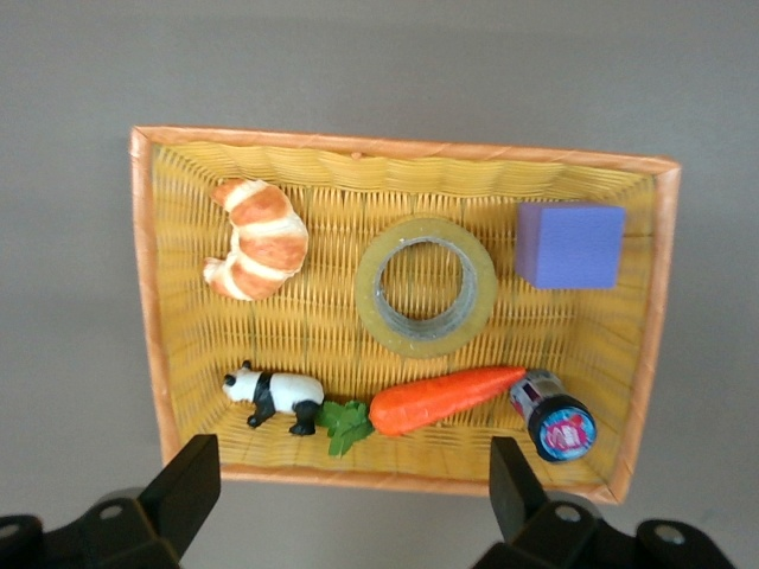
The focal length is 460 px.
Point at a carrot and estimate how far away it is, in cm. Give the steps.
Location: (404, 408)
Edges: (370, 419), (523, 368)
Span in the image = √((523 − 370)² + (419 − 368)²) = 161 px
Actual span ≈ 14.2 cm
Distance from the camera = focal length × actual span / span in the image = 460 × 14.2 / 161 = 40.6 cm
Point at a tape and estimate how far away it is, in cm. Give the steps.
Location: (435, 337)
Edges: (355, 288), (496, 288)
Span in the image = 496 − 355 = 141 px
Actual span ≈ 11.0 cm
Distance from the camera = focal length × actual span / span in the image = 460 × 11.0 / 141 = 35.9 cm
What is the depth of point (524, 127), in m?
0.383
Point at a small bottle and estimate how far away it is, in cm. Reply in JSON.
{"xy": [560, 423], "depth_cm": 34.8}
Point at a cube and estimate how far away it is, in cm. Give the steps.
Location: (567, 240)
Edges: (516, 245), (620, 245)
Span in the image = 620 − 516 = 104 px
Actual span ≈ 7.8 cm
Distance from the camera = focal length × actual span / span in the image = 460 × 7.8 / 104 = 34.5 cm
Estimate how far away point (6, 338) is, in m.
0.429
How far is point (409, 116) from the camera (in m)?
0.382
